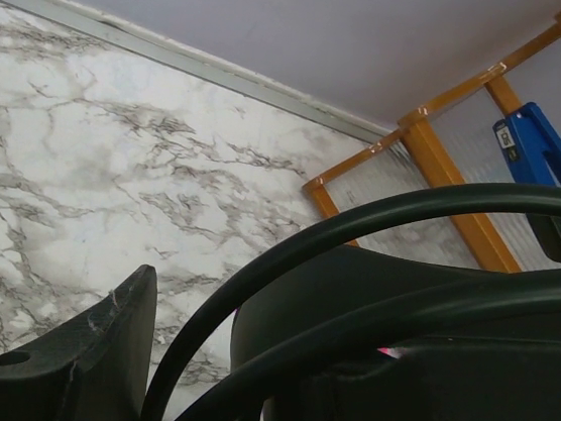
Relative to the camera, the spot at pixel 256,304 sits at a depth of 10.5 centimeters.
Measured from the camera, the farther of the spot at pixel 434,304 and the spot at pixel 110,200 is the spot at pixel 110,200.
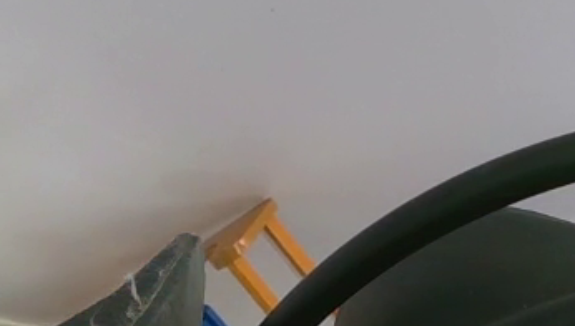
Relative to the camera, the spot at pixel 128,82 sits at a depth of 51.4 centimeters.
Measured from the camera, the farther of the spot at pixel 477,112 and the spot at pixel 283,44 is the spot at pixel 477,112.
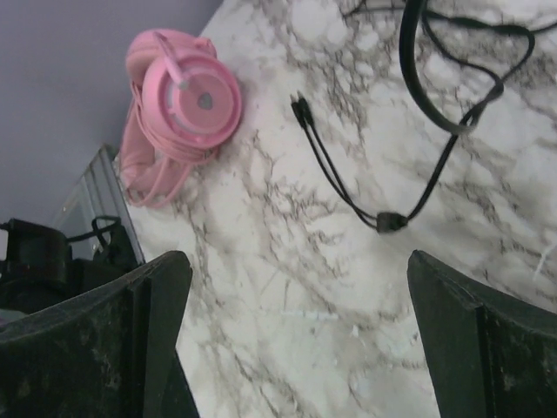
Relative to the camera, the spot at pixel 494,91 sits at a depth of 25.8 centimeters.
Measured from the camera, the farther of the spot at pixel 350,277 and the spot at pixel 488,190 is the spot at pixel 350,277.
